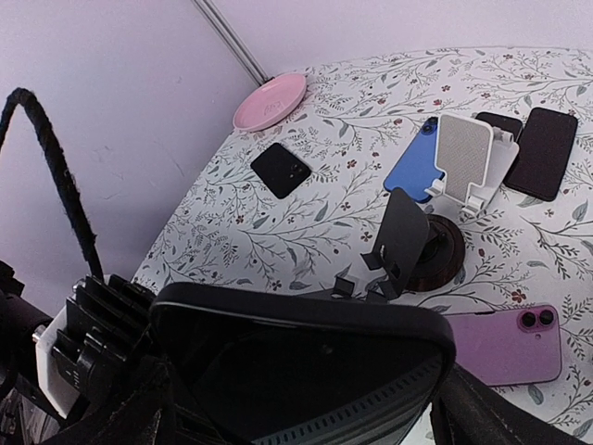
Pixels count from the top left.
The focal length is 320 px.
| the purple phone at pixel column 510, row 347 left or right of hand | Right. |
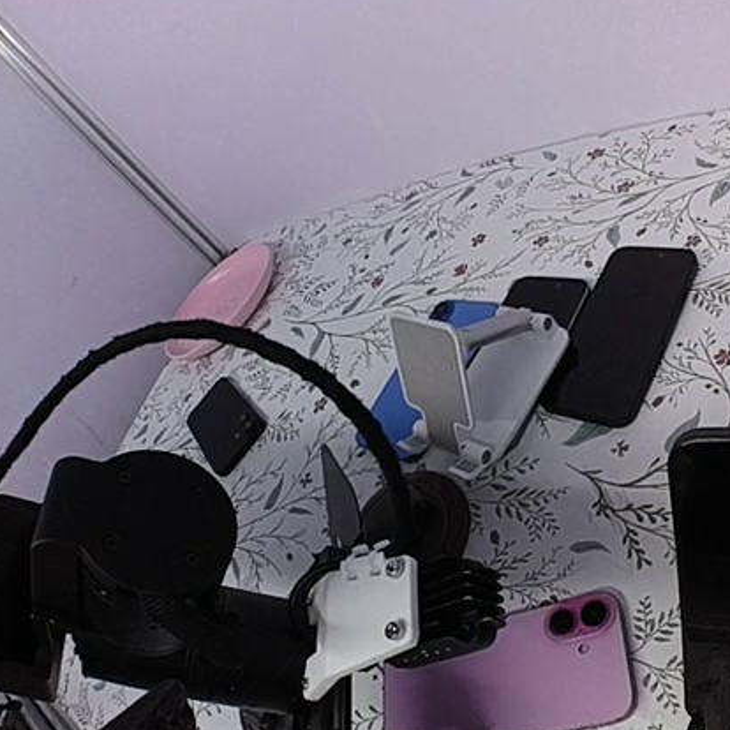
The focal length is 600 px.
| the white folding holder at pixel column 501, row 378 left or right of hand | Right. |
